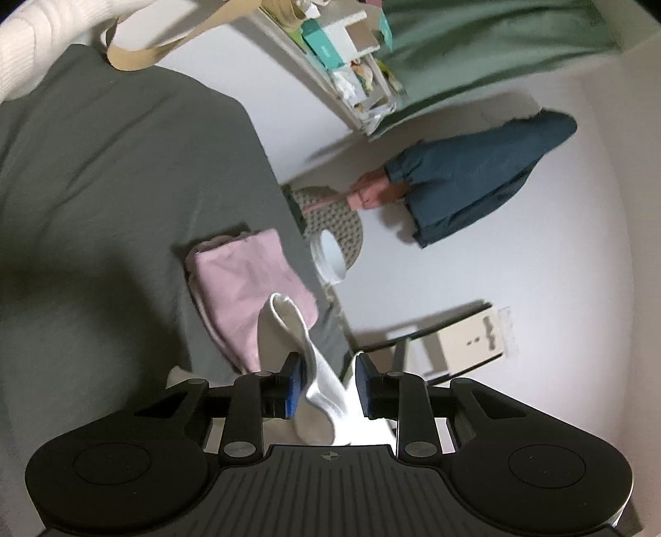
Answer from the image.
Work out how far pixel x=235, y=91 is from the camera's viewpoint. 0.467m
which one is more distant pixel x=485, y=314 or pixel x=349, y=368 pixel x=485, y=314
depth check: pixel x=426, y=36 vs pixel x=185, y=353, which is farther pixel x=426, y=36
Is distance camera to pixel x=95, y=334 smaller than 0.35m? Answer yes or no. yes
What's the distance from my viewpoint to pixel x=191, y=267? 0.245m
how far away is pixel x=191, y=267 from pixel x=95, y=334 0.110m
